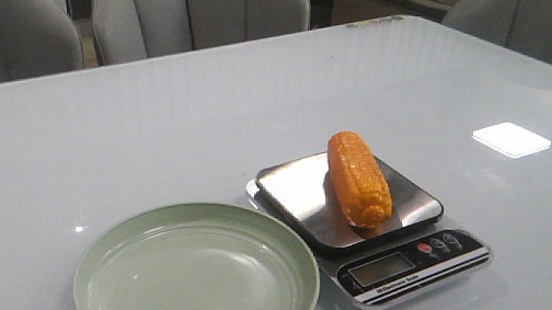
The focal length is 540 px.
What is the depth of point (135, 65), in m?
0.883
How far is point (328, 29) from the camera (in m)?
1.031
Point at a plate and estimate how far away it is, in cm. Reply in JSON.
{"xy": [226, 261], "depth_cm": 47.7}
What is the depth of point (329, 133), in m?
0.693
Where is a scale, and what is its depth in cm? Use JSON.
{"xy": [381, 266], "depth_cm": 44.8}
